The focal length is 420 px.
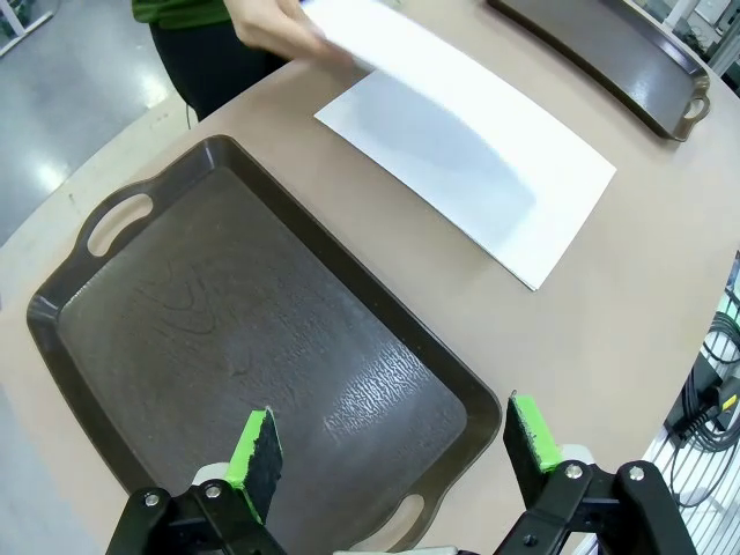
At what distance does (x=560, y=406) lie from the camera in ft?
1.16

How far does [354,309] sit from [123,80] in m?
1.85

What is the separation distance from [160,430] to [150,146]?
1436mm

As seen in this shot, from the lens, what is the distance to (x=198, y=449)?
1.050ft

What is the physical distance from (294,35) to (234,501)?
0.36 m

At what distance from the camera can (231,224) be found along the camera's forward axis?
384 millimetres

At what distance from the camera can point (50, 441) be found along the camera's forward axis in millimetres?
312

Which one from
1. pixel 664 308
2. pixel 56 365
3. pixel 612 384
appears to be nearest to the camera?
pixel 56 365

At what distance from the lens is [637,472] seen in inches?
3.22

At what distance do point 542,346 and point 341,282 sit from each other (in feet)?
0.65

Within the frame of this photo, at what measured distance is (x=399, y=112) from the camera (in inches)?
17.30

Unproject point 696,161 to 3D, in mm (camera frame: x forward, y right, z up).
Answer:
(464, 487, 180)

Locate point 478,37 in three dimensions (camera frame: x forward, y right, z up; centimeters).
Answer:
(49.3, 15.1, 33.6)

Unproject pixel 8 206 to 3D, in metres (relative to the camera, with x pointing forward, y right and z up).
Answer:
(1.302, -1.552, 0.330)

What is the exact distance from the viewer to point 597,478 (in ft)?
0.29

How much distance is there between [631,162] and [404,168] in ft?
1.00

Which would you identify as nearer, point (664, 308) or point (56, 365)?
point (56, 365)

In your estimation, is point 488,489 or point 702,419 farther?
point 702,419

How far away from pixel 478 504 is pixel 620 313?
241 millimetres

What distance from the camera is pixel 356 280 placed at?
14.42 inches

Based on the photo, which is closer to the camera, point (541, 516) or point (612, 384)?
point (541, 516)

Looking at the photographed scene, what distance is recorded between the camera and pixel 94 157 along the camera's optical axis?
138.9 centimetres

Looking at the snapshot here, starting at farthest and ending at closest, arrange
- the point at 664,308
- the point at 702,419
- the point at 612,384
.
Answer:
the point at 702,419 > the point at 664,308 > the point at 612,384
